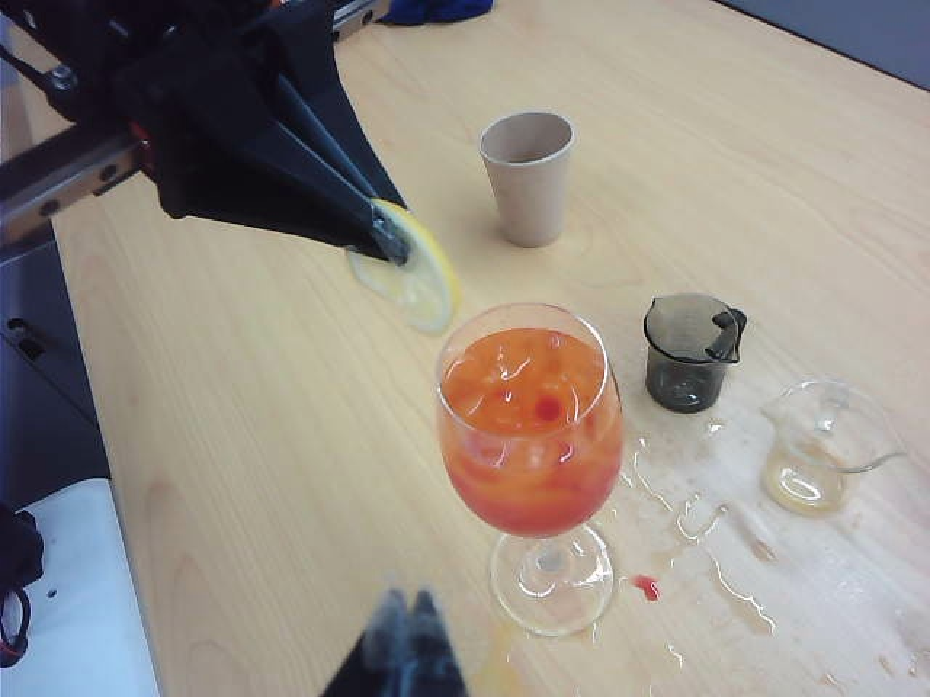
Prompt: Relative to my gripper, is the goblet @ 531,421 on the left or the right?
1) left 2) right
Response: 2

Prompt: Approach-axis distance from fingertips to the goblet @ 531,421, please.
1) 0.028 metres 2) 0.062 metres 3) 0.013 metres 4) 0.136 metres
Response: 4

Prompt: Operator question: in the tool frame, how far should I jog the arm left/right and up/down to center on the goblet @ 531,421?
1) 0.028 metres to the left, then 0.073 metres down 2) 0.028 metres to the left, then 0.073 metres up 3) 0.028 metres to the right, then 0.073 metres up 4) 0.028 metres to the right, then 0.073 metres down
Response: 4

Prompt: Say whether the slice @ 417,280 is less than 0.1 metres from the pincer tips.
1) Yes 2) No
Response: 2

